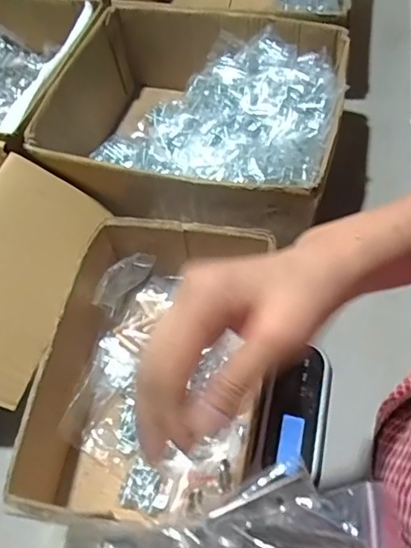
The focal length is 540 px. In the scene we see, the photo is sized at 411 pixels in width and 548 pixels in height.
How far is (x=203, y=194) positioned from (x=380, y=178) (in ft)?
0.848

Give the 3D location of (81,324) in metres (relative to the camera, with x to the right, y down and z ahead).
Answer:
(-0.110, 0.045, 0.482)

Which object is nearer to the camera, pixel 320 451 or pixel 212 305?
pixel 212 305

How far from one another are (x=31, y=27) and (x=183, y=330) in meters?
0.651

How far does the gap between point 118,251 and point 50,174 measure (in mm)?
120

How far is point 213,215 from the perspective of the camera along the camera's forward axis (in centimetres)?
56.6

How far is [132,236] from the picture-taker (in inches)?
19.97

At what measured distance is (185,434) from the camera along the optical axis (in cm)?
27.4

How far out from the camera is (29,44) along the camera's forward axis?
0.777 metres

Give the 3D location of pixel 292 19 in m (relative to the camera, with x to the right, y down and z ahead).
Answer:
(0.107, -0.312, 0.652)

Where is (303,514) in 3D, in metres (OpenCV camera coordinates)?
(0.051, 0.124, 0.279)

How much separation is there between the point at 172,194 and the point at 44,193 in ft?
0.439

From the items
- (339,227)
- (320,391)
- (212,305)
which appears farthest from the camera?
(320,391)

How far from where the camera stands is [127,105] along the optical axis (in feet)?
2.515

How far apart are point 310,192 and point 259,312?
266 mm

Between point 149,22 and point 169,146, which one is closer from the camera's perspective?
point 169,146

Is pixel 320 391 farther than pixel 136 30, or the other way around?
pixel 136 30

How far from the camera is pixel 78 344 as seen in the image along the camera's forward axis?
47.8 cm

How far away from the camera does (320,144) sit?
1.853 feet

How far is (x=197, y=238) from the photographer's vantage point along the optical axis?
0.495m

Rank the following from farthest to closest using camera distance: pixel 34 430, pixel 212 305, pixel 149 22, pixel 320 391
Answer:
1. pixel 149 22
2. pixel 320 391
3. pixel 34 430
4. pixel 212 305

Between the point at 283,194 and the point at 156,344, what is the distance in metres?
0.277

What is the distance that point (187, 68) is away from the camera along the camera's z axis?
0.743 meters
